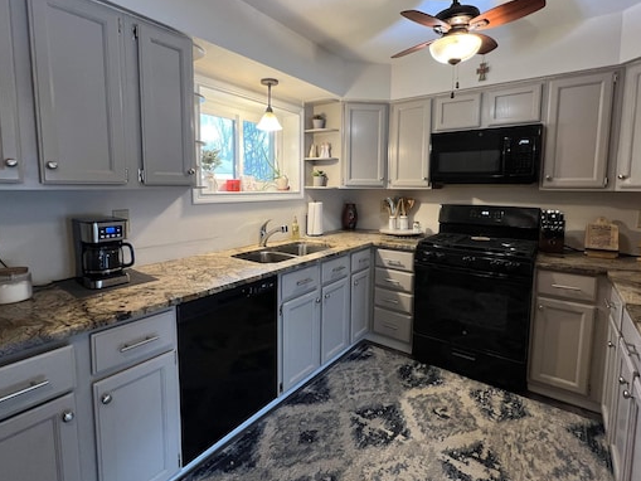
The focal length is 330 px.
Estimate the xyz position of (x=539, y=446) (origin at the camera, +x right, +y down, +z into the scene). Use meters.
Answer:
(1.18, 1.09, 1.84)

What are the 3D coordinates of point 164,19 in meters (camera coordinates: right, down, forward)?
(-0.76, -1.08, 1.57)

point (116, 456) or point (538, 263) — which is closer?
point (116, 456)

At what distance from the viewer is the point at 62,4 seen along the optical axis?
1271 millimetres

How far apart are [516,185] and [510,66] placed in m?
0.93

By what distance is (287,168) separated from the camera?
3.14 m

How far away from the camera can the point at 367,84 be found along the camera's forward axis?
9.46 feet

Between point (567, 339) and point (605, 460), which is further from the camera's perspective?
point (567, 339)

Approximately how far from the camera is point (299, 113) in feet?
9.93

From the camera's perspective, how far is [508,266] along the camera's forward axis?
2.18 metres

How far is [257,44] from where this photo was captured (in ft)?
6.54

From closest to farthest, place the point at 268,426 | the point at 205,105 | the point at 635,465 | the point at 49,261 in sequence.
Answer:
the point at 635,465 → the point at 49,261 → the point at 268,426 → the point at 205,105

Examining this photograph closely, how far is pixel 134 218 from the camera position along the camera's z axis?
1.93 meters

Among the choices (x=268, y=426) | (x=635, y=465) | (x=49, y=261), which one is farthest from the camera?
(x=268, y=426)

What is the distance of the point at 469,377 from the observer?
8.08 feet

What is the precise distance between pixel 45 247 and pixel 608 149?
10.8 feet

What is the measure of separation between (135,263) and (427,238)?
2058mm

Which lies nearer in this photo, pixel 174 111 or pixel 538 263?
pixel 174 111

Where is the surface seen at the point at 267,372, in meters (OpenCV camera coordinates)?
(-0.31, 0.76, 2.02)

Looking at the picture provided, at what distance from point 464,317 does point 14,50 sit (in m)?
2.76

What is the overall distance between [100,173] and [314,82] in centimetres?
165

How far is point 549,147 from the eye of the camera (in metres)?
2.31

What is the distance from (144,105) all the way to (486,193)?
8.61ft
